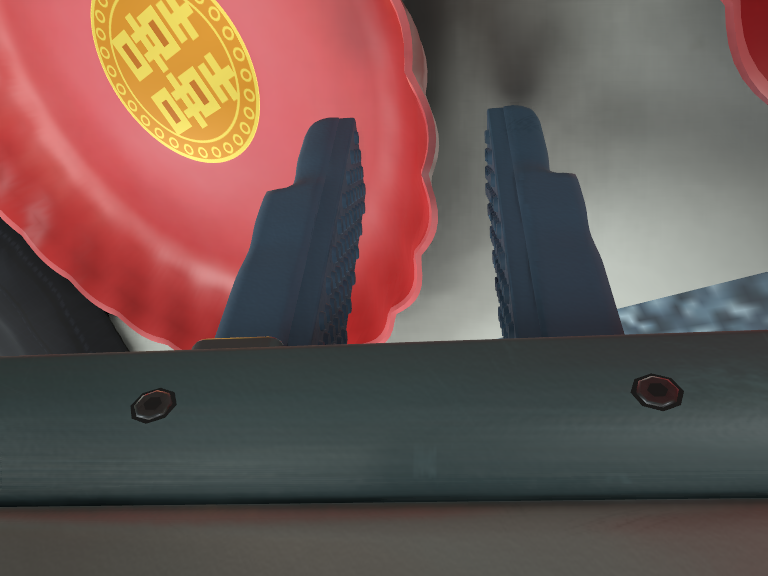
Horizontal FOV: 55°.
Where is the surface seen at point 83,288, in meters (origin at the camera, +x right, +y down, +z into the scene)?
(-0.114, 0.000, 0.278)

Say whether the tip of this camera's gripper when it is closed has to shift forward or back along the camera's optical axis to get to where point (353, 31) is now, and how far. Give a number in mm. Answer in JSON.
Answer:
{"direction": "forward", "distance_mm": 21}

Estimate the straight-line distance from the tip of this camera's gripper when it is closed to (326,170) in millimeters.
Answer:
31

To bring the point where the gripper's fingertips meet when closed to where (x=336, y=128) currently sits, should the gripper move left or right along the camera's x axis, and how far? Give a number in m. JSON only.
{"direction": "left", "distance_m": 0.019}

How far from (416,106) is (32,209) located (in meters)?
0.172

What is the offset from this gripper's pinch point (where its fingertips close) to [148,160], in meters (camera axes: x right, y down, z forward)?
(-0.090, -0.015, 0.093)

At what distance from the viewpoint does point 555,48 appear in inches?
6.38

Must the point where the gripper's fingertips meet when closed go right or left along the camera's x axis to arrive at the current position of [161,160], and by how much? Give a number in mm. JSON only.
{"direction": "left", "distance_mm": 85}

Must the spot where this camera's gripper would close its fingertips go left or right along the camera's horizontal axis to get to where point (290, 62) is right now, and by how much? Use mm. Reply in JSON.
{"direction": "left", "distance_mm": 34}

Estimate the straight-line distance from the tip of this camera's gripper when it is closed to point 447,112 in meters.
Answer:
0.030

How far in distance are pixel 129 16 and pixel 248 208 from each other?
2.65 inches

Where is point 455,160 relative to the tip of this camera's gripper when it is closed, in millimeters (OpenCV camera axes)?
(10, -4, 32)

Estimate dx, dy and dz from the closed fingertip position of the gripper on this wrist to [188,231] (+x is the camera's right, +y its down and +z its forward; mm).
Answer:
(-80, 9, 106)

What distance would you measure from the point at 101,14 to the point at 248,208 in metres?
0.073

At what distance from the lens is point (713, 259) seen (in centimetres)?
17.4

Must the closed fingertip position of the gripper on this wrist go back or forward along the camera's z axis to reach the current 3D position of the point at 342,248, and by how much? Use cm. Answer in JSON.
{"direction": "back", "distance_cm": 3.4}

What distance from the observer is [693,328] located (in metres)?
0.192

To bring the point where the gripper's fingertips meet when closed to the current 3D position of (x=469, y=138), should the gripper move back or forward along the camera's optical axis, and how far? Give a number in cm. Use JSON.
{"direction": "forward", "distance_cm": 2.6}

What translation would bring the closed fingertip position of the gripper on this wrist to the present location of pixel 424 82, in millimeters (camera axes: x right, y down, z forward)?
(0, -16, 1)

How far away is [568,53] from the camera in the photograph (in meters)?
0.161
